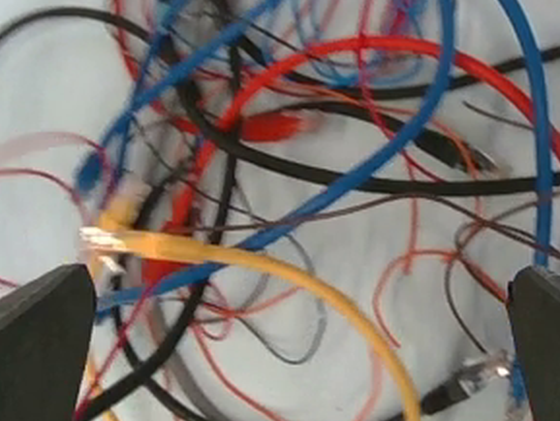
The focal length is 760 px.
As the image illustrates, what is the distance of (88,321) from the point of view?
0.490 ft

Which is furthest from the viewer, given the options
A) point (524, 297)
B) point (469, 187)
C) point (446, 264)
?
point (446, 264)

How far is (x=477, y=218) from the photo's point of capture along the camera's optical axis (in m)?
0.330

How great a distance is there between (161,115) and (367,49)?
120 mm

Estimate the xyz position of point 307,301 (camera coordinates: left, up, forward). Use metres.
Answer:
(-0.013, -0.043, 0.365)

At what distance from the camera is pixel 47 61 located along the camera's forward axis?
0.458m

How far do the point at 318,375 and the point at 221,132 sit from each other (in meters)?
0.123

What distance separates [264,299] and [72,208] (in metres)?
0.135

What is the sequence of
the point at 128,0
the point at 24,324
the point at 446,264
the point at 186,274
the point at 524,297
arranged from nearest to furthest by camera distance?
the point at 24,324 → the point at 524,297 → the point at 446,264 → the point at 186,274 → the point at 128,0

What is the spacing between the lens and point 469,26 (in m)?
0.345

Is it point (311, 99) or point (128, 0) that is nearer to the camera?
point (311, 99)

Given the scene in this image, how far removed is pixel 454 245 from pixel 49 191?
24.0 centimetres

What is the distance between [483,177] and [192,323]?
16.0 cm

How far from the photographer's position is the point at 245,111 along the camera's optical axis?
382mm

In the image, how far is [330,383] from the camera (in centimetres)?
35.4

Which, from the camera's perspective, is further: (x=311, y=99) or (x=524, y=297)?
(x=311, y=99)

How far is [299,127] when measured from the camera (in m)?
0.370

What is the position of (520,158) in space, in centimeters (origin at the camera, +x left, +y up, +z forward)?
(-10.5, 2.3, 32.7)

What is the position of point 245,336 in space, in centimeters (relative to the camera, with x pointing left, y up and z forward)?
(1.7, -6.2, 37.7)

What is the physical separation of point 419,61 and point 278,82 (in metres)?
0.070

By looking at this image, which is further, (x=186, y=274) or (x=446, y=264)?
(x=186, y=274)

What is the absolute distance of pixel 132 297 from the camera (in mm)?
389

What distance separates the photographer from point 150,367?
37.5 cm
